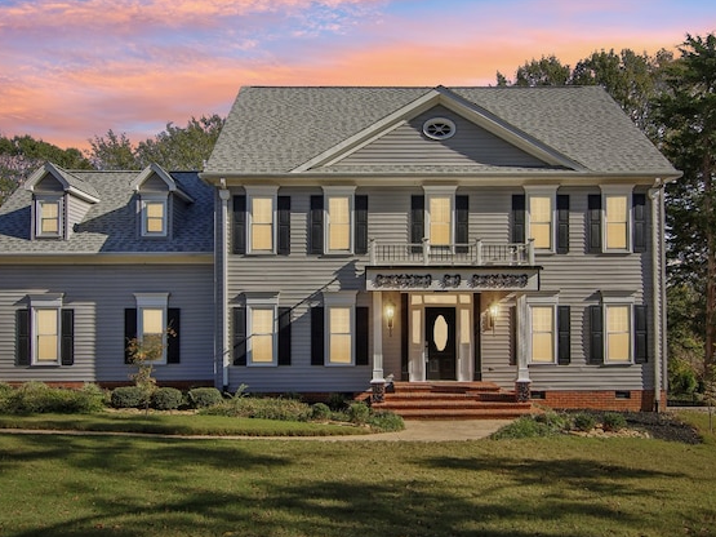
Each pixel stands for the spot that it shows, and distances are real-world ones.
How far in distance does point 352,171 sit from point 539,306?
7296mm

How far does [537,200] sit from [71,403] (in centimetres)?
1477

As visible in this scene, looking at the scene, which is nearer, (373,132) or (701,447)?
(701,447)

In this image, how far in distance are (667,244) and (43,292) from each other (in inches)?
995

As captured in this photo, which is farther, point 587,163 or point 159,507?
point 587,163

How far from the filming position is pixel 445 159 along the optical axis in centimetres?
2166

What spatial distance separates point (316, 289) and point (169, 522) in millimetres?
13071

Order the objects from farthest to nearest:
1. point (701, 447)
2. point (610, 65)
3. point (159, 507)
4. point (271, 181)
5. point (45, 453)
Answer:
1. point (610, 65)
2. point (271, 181)
3. point (701, 447)
4. point (45, 453)
5. point (159, 507)

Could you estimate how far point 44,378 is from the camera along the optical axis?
21.9 meters

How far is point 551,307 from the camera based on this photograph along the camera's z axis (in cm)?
2169

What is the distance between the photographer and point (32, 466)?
37.0ft

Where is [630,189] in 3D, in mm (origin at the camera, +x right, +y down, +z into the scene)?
(8573, -2500, 21613)

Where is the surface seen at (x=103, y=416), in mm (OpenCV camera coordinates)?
(-6299, 3660, 16874)

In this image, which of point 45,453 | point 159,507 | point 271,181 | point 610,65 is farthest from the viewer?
point 610,65

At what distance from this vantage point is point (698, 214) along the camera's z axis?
2761 centimetres

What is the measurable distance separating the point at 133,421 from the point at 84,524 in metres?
7.83

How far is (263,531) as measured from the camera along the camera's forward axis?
27.9 feet

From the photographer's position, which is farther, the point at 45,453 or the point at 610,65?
the point at 610,65

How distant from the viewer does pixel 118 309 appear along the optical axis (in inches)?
870

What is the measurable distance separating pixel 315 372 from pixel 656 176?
479 inches

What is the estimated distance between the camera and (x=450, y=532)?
345 inches

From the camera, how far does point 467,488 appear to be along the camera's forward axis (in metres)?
11.1

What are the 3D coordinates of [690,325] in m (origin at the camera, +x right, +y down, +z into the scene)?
(14.74, 2.54, 30.40)
